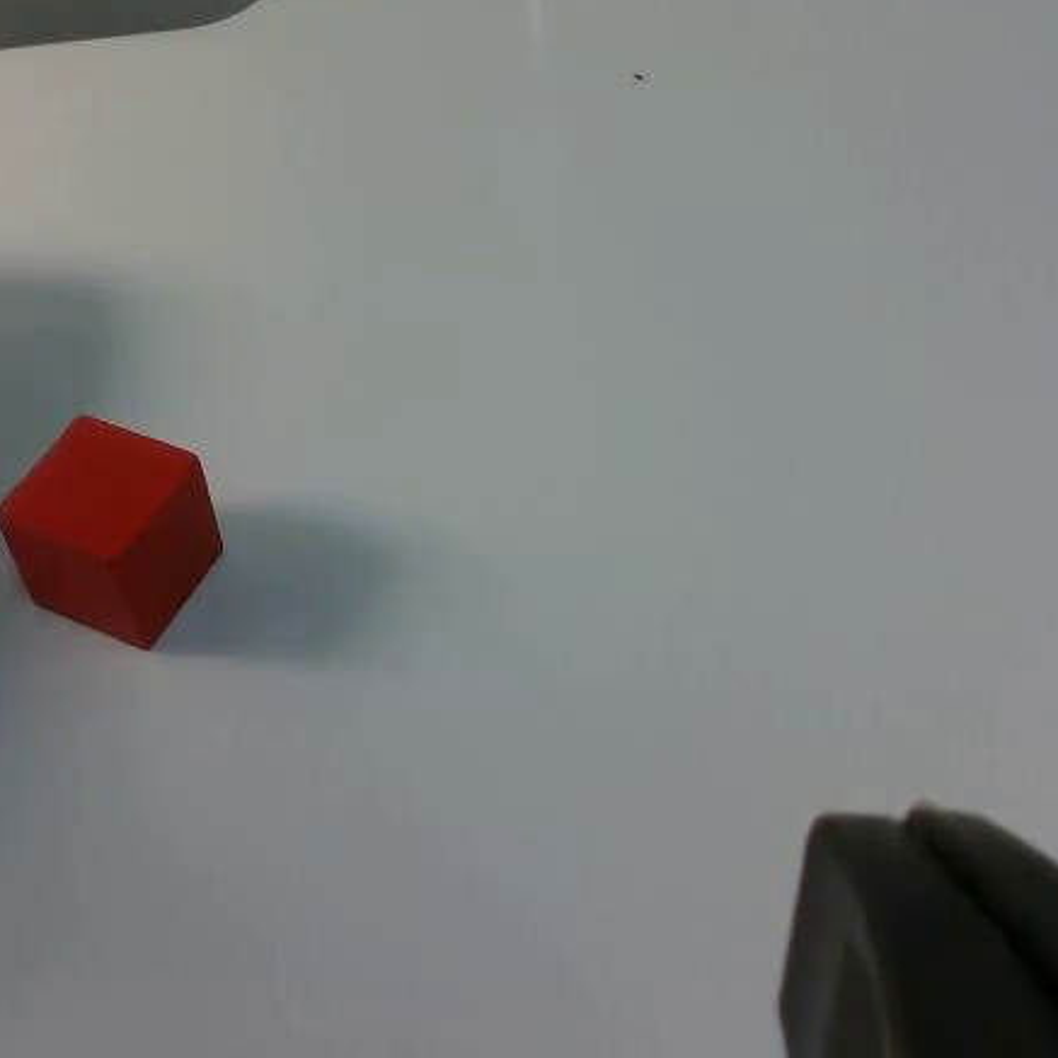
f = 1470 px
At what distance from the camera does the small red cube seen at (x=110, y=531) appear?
about 46.7 centimetres
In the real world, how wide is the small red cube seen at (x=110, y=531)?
about 6.7 centimetres
